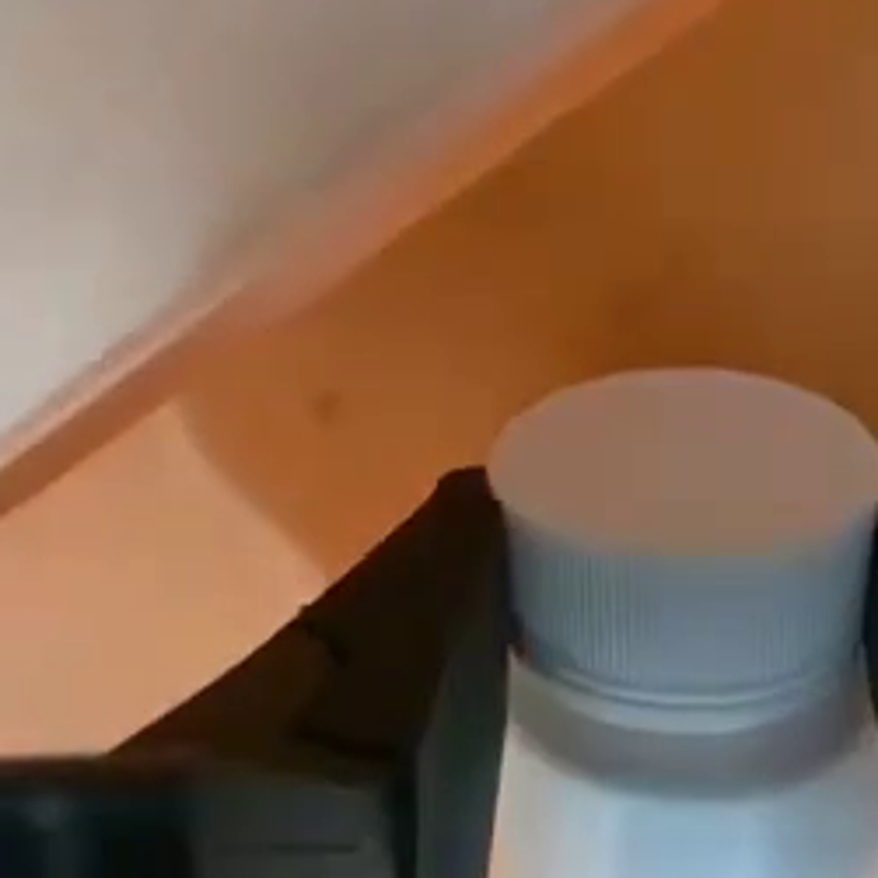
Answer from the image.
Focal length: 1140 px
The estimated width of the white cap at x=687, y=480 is 29 mm.
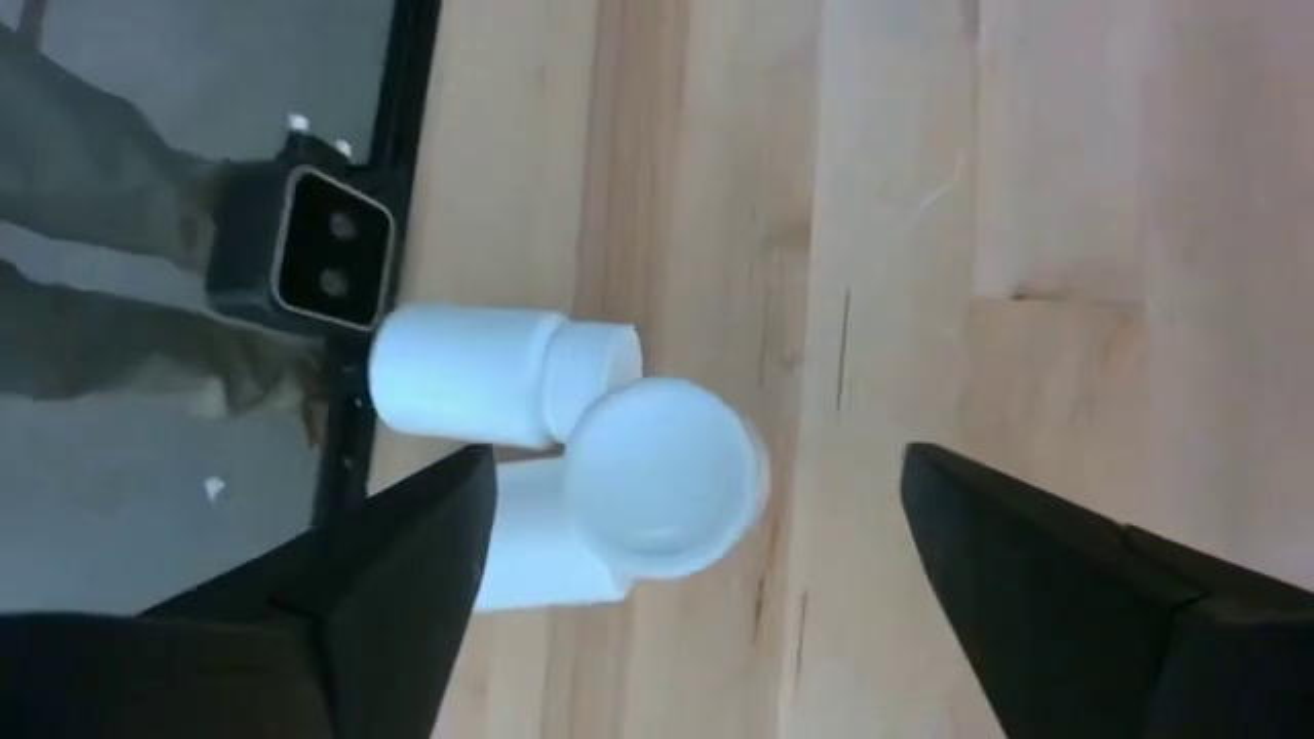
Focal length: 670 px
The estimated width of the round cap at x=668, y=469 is 39 mm.
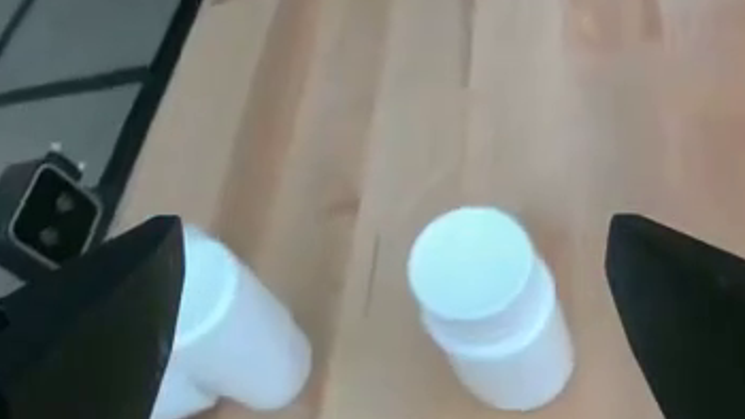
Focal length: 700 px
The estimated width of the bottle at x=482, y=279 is 40 mm.
